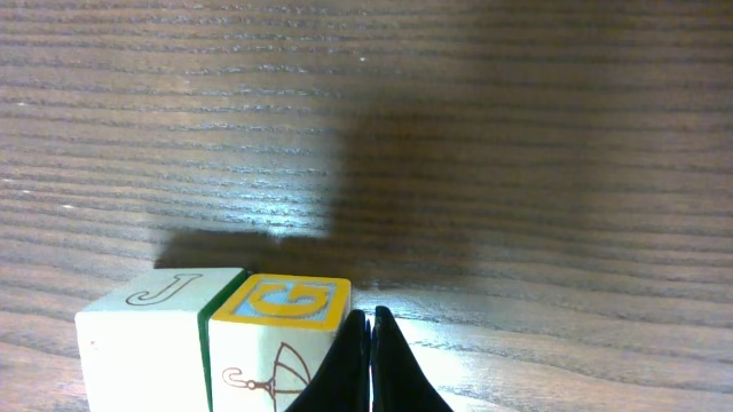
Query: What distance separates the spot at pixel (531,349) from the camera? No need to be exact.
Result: 11 centimetres.
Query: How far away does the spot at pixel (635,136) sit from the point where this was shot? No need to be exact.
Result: 10 centimetres.
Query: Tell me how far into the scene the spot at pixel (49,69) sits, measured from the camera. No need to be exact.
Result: 11 centimetres.
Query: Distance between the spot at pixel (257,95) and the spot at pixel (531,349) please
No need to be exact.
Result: 11 centimetres.
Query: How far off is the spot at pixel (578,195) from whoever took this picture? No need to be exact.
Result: 10 centimetres.
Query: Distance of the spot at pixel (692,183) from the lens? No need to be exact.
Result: 10 centimetres.
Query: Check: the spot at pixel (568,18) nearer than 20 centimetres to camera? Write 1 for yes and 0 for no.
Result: 1
